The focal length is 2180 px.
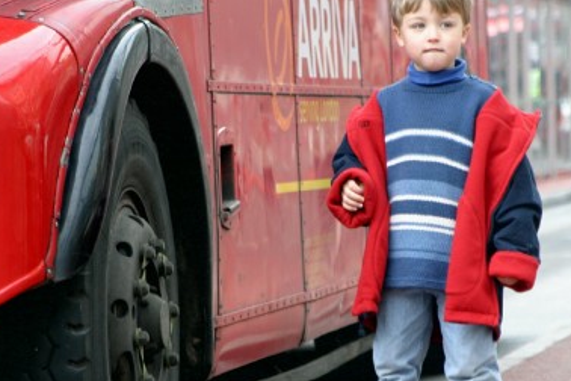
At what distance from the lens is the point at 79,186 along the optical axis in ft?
15.0

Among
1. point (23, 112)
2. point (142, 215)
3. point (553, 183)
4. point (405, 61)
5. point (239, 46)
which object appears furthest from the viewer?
point (553, 183)

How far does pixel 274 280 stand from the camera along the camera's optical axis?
6.65 m

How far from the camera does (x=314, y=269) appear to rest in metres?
7.21

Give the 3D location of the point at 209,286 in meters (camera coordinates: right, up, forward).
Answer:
(-0.20, -0.25, 5.72)

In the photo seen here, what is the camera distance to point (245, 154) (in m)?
6.37

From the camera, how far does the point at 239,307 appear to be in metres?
6.24

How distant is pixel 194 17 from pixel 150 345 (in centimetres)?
104

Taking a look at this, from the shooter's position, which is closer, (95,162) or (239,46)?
(95,162)

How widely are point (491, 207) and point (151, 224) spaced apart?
0.99 metres

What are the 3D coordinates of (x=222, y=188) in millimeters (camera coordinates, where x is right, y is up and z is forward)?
(-177, 6, 6158)

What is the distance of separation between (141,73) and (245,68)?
1154 millimetres

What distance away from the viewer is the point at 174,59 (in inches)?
213

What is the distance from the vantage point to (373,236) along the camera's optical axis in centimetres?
594

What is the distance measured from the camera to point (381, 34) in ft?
27.5

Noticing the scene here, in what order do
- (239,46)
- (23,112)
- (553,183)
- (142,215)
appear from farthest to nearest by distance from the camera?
1. (553,183)
2. (239,46)
3. (142,215)
4. (23,112)

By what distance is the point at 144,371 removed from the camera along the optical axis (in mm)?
5190

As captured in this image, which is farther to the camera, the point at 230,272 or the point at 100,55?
the point at 230,272

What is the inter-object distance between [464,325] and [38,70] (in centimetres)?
178

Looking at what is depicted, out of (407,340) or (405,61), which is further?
(405,61)

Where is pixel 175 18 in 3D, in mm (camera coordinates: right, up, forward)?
(-284, 444, 5655)

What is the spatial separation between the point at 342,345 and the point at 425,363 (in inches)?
33.0

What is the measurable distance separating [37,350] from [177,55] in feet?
3.56
